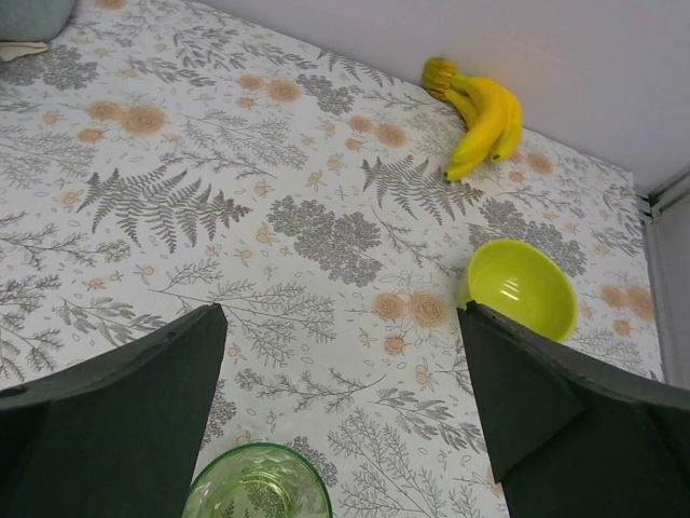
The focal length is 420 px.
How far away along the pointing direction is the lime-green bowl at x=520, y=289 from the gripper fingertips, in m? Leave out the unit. 0.165
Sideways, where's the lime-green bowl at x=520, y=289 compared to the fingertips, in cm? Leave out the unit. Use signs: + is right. +17.5
